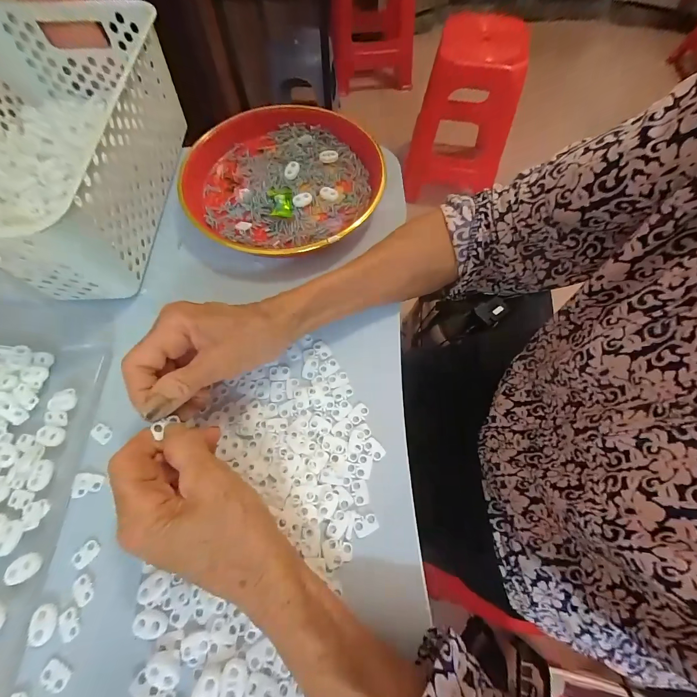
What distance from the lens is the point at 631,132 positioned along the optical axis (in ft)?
0.67

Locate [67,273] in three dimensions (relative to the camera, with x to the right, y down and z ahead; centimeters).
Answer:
(-23.5, -6.3, 27.4)

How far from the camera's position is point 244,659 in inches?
8.15

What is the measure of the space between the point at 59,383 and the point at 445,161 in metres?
1.36

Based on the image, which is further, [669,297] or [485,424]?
[485,424]

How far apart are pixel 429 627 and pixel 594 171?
1.054ft

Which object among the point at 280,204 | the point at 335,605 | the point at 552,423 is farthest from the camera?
the point at 280,204

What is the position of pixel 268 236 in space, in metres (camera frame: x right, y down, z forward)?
(-0.086, -0.120, 0.352)

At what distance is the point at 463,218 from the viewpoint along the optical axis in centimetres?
29.0

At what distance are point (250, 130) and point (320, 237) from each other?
0.18 metres

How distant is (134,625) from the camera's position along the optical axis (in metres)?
0.22

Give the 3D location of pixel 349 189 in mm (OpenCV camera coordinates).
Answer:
(1, -184, 378)

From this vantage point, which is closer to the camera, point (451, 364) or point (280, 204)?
point (280, 204)

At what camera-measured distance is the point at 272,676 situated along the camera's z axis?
0.20m

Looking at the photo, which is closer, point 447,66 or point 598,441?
point 598,441

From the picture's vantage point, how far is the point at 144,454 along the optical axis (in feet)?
0.66

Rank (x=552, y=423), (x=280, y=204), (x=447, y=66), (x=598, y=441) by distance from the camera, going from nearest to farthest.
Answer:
(x=598, y=441), (x=552, y=423), (x=280, y=204), (x=447, y=66)

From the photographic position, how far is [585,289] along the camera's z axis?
0.27 m

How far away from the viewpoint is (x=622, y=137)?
20.9cm

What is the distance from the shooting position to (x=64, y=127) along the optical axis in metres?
0.35

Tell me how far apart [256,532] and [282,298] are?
0.528ft

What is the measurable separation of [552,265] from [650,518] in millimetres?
205

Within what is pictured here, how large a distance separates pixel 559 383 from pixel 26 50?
2.206 ft
